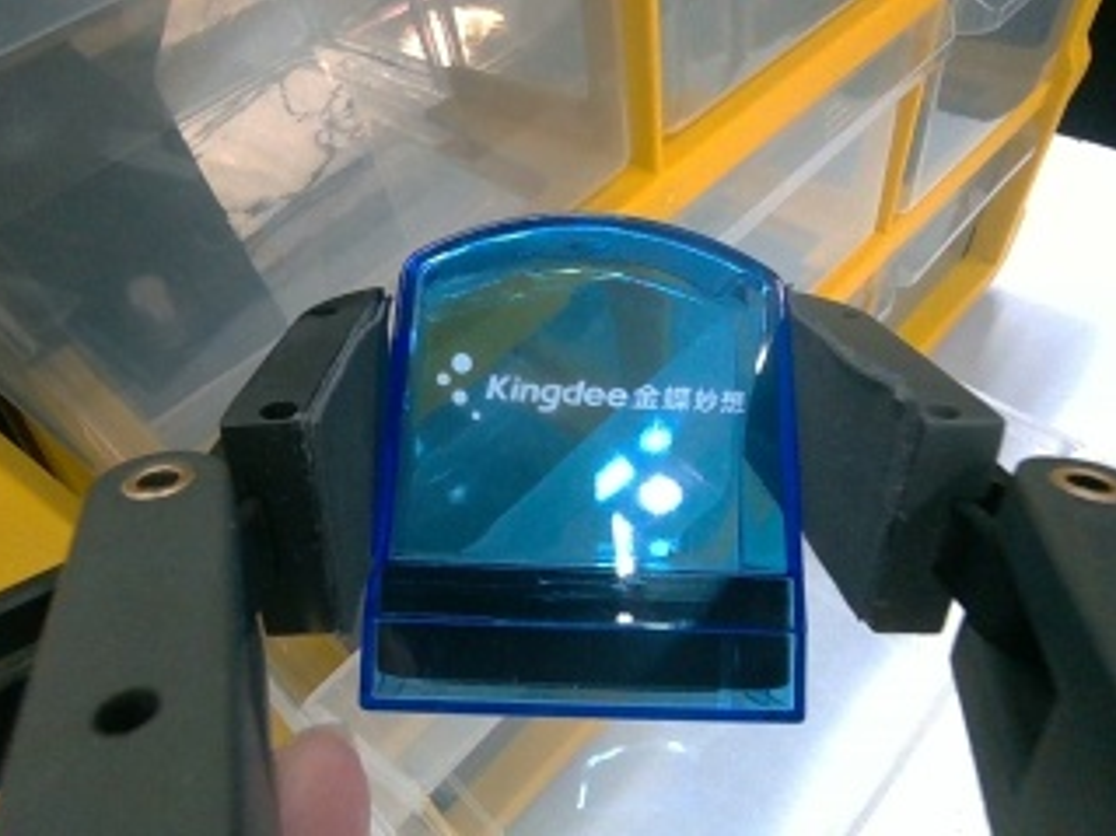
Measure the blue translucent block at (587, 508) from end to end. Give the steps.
Physical size ≈ 6.5 cm
Edges: (582, 715), (595, 218)
Size in pixels = sqrt((595 - 582)^2 + (715 - 218)^2) = 497 px
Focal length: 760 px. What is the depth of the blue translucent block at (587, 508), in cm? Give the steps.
Depth = focal length * physical size / size in pixels = 760 * 6.5 / 497 = 9.9 cm
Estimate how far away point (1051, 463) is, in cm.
7.6
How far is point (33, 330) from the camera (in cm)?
9.8
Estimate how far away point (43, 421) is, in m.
0.101
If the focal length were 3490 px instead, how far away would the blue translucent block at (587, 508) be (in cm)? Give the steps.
Depth = focal length * physical size / size in pixels = 3490 * 6.5 / 497 = 45.6 cm
